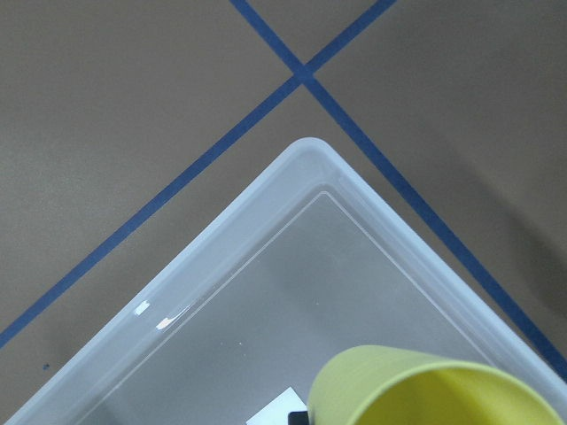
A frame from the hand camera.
Less than 0.4 meters between the lens and the surface at [523, 173]?

Yep

Give me the direct distance from the surface at [153, 212] to the surface at [523, 173]. Answer in metres. Roughly is fine. Answer in a sentence.

It's about 0.28 meters.

Compute the depth of the surface at [522, 329] in camera coordinates. Answer in metres. Roughly is fine. Tell me briefly.

Depth: 0.28 meters.

How far into the scene is the surface at [197, 247], counting from the camera? Answer in metres. Roughly is fine. Answer in a sentence.

That's 0.22 meters.

how far away is the surface at [352, 50] from the camera in this shot
Answer in metres. Roughly is fine. Tell me briefly.

Looks like 0.31 meters.

How far off is the surface at [296, 194] from whoever took this picture? Answer in metres. Roughly is fine. Tell me briefly.

Approximately 0.31 meters.

